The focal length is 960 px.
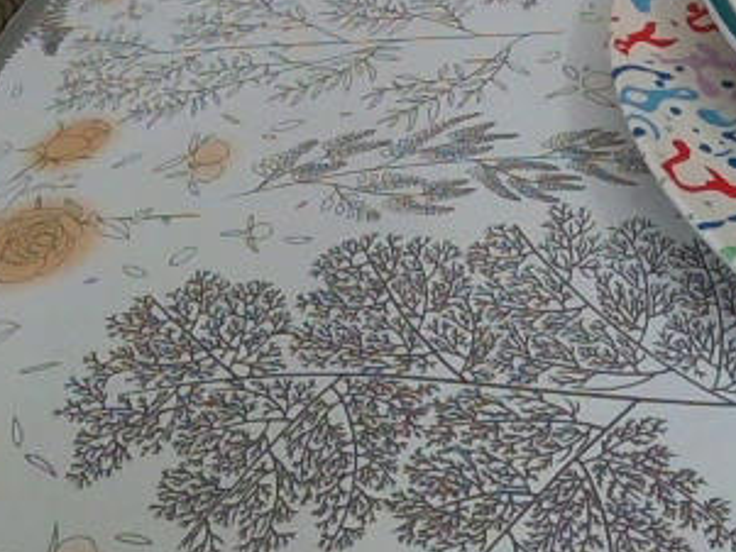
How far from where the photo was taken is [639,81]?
0.216 meters

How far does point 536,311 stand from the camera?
20.7cm

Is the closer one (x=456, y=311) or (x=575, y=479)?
(x=575, y=479)

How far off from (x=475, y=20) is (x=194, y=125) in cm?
8.8

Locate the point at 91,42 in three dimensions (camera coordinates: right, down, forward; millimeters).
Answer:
(-90, -77, 315)

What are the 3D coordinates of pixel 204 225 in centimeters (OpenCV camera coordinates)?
(-4.1, -1.3, 24.6)

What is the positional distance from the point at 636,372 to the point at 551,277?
3.1 centimetres

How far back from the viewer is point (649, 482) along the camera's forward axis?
0.176 metres

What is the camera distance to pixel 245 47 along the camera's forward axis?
296 mm

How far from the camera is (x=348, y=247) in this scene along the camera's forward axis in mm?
231

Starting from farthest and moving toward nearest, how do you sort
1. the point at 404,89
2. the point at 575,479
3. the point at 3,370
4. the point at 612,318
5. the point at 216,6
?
1. the point at 216,6
2. the point at 404,89
3. the point at 3,370
4. the point at 612,318
5. the point at 575,479

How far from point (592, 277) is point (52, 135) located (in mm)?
167

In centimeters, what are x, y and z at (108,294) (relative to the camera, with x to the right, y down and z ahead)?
(-6.3, 0.4, 23.7)

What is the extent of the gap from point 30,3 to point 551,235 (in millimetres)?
252

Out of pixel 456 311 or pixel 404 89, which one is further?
pixel 404 89

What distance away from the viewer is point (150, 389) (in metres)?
0.216

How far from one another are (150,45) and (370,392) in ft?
0.525

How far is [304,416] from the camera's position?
203mm

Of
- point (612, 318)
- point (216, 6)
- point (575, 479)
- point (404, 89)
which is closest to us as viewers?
point (575, 479)

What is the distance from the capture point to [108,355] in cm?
22.5

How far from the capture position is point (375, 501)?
186 mm

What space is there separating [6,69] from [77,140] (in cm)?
5.5
